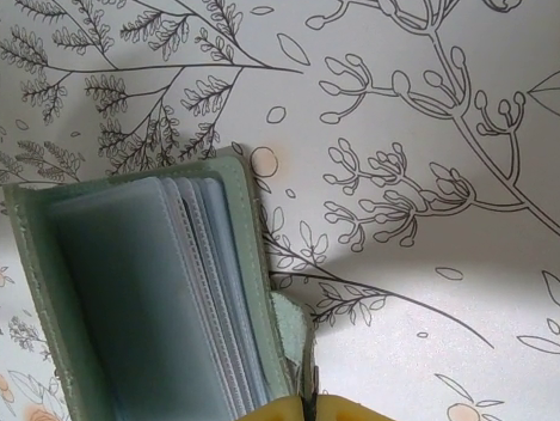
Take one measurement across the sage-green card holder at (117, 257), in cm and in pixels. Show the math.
Real span ≈ 6.9 cm
Edges: (50, 349), (267, 282)
Apparent span = √((267 - 50)² + (349 - 282)²) = 227 px
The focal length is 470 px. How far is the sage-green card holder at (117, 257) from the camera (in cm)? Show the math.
Distance from the camera = focal length · real span / apparent span = 470 · 6.9 / 227 = 14.3 cm
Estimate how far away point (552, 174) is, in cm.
10.1
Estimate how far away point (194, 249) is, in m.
0.140
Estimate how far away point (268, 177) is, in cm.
13.4
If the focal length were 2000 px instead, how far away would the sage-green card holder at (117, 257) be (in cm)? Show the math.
Distance from the camera = focal length · real span / apparent span = 2000 · 6.9 / 227 = 60.8 cm
